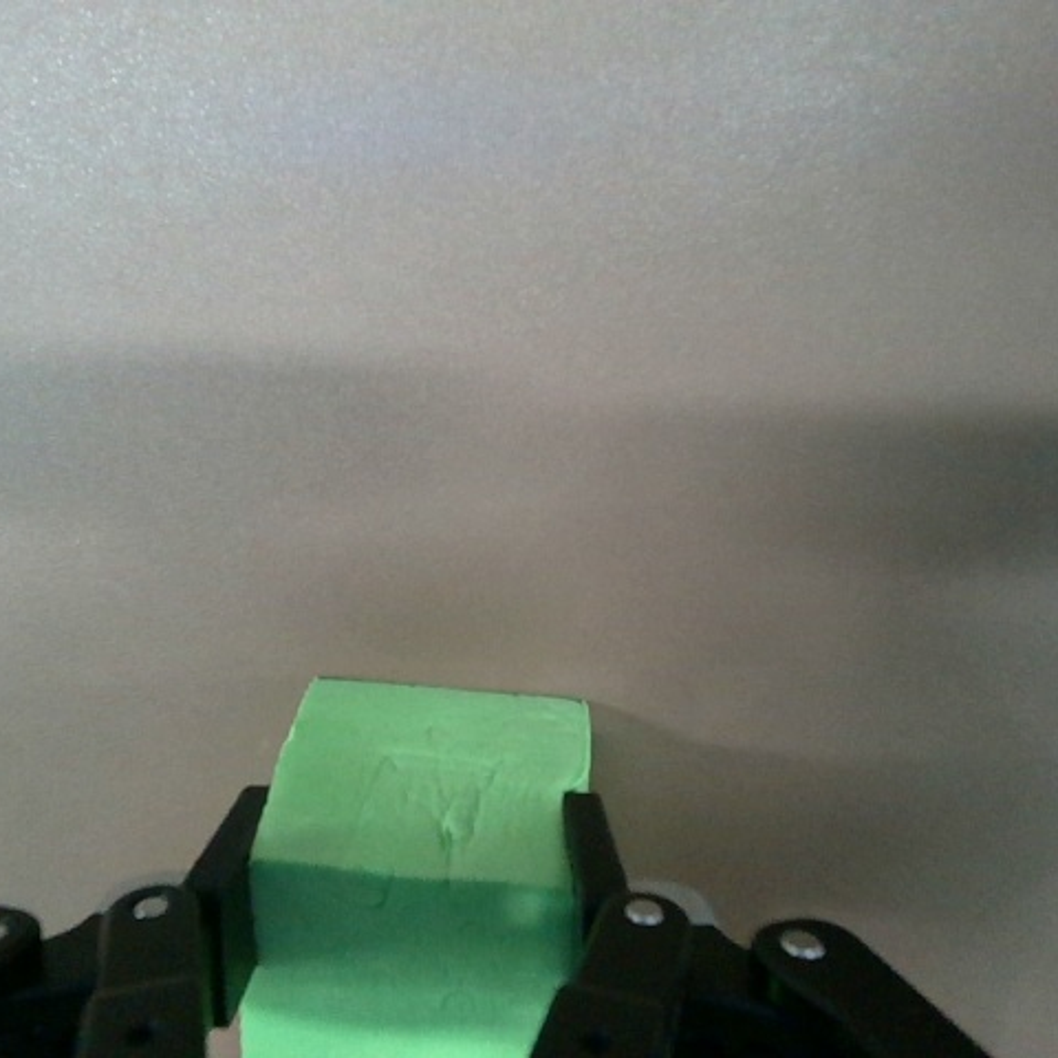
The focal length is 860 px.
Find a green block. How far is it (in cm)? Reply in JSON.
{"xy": [415, 913], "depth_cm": 13.1}
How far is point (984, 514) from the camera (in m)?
0.16
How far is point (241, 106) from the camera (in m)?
0.15
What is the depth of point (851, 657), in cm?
17.2
